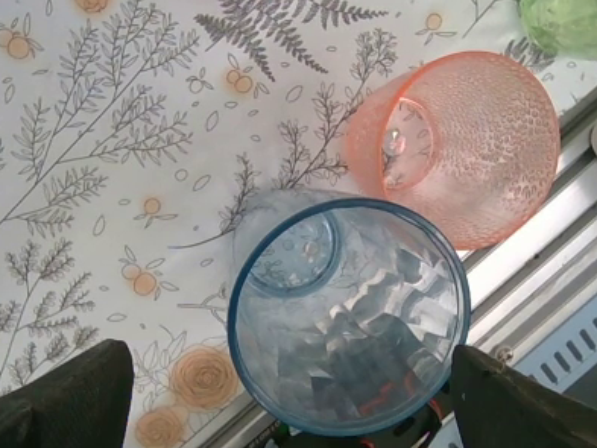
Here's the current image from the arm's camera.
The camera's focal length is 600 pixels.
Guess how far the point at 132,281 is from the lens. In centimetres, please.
31.8 centimetres
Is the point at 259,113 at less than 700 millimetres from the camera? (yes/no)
Yes
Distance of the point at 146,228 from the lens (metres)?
0.315 metres
